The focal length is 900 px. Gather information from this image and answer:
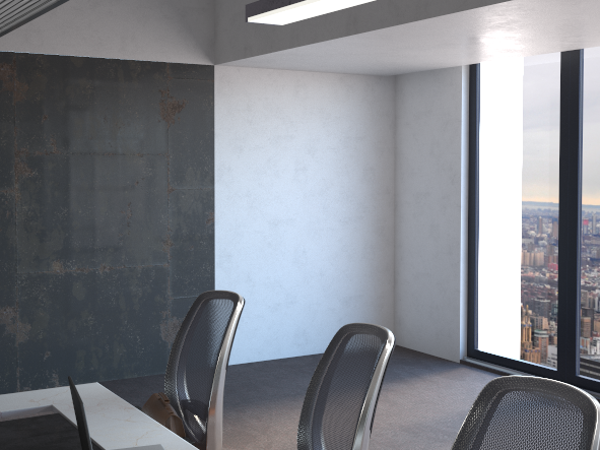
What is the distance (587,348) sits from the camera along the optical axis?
6643 mm

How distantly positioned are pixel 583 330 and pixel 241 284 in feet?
9.37

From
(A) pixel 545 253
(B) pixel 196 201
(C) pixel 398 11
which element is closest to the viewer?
(C) pixel 398 11

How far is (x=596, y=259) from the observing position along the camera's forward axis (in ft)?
21.4

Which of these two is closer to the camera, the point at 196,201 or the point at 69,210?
the point at 69,210

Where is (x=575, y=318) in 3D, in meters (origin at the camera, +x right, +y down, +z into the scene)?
(2.07, 0.70, 6.71)

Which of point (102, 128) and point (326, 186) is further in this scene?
point (326, 186)

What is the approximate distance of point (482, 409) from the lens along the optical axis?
7.75 feet

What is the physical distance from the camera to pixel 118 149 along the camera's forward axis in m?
7.16

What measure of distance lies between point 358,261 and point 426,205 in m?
0.84

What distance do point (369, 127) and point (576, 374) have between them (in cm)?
296

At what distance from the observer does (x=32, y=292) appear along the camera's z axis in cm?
690

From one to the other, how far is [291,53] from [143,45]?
1311mm

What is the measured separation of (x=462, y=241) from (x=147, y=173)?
2717mm

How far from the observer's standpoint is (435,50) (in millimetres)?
6430

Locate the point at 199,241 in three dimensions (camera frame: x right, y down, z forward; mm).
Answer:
(-835, 134, 7555)

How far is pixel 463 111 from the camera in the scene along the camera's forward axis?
7.65 meters

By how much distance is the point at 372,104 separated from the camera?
328 inches

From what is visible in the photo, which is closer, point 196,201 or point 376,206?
point 196,201

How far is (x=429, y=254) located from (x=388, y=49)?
2344 millimetres

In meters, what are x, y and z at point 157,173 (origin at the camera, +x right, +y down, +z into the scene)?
(-1.15, -0.42, 7.34)

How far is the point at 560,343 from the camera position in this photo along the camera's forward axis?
685 cm

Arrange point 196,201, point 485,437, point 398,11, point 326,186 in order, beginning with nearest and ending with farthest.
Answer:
point 485,437, point 398,11, point 196,201, point 326,186
